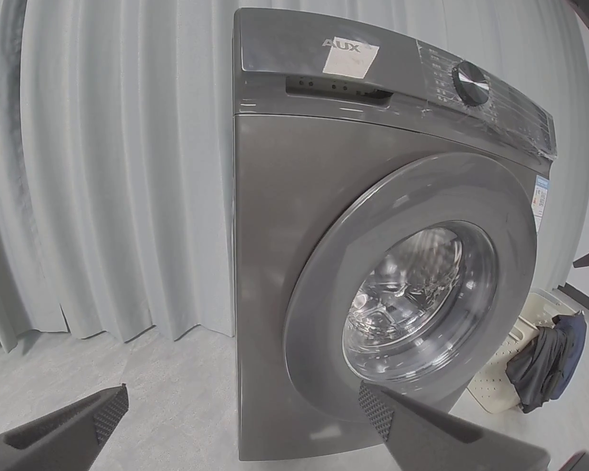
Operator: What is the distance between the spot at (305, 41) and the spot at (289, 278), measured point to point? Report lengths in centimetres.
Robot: ~26.7 cm
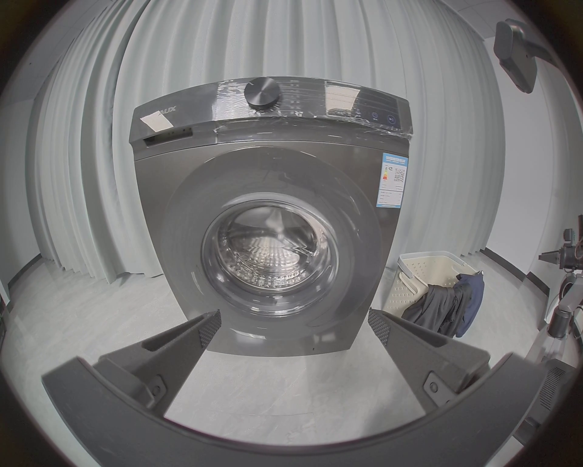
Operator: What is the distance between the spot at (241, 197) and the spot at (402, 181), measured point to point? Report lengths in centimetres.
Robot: ~31.7 cm
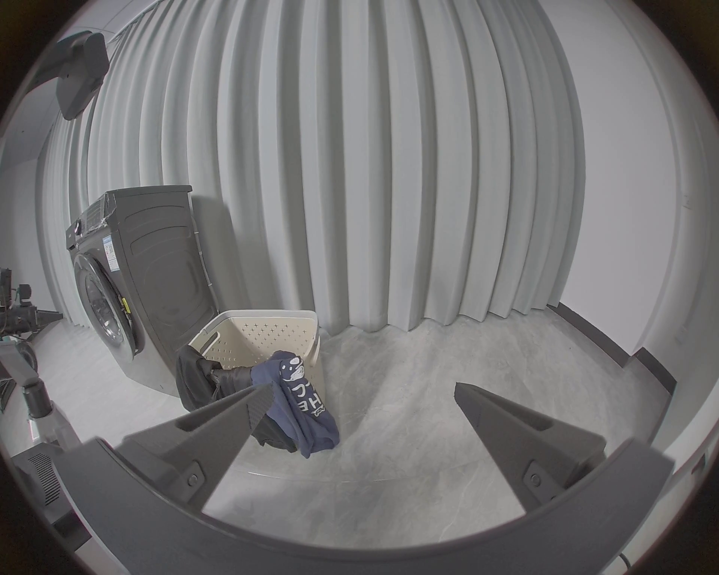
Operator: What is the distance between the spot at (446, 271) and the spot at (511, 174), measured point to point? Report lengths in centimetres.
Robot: ~62.8 cm
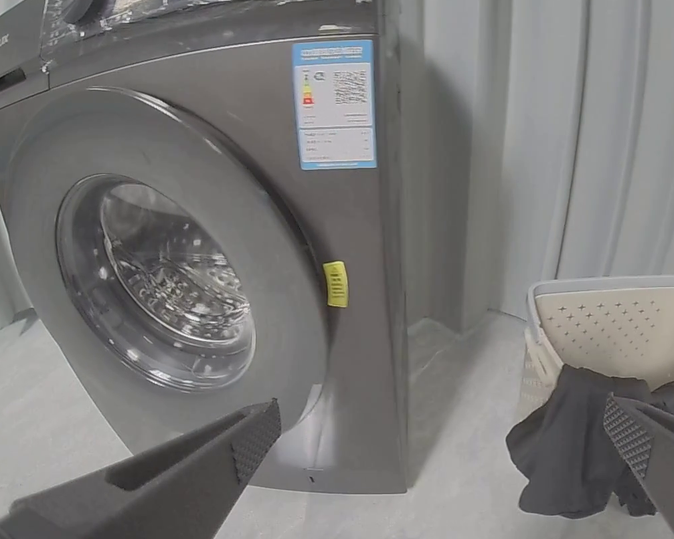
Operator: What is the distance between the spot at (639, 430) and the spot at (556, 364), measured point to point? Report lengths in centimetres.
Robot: ~37.0 cm
